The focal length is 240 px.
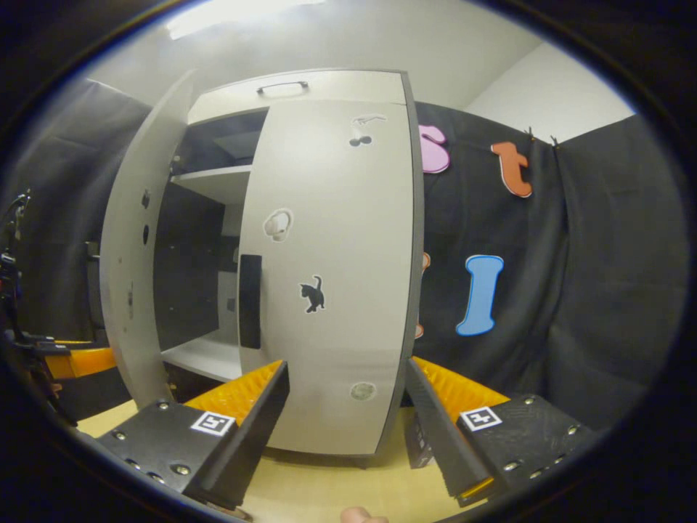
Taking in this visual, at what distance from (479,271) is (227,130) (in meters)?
0.83

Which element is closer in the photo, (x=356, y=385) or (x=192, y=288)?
(x=356, y=385)

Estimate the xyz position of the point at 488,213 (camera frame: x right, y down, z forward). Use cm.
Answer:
(45.2, -17.9, 64.5)

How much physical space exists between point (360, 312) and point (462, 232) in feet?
1.69

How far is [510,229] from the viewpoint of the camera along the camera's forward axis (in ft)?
2.10

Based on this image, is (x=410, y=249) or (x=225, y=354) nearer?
(x=410, y=249)

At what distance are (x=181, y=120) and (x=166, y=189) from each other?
0.18m

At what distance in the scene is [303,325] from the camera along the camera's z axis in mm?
311

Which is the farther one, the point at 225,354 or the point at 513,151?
the point at 513,151

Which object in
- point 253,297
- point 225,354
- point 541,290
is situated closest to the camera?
point 253,297

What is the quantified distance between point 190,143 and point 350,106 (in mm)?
366

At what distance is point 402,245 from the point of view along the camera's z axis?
1.038 feet

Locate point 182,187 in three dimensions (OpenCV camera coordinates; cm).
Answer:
(-37.2, -19.4, 40.4)

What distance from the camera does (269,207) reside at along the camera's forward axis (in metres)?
0.32

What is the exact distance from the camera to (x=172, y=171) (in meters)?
0.35

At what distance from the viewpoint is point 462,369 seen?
68.2 centimetres

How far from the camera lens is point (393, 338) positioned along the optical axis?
313 millimetres

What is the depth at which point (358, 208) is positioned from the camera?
316mm

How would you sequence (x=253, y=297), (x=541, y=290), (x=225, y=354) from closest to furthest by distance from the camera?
(x=253, y=297) < (x=225, y=354) < (x=541, y=290)

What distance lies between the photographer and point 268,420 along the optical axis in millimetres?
89

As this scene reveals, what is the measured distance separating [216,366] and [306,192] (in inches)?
16.66

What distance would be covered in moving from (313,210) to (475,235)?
1.835 feet

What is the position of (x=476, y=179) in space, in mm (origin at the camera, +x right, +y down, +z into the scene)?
(424, -311, 646)
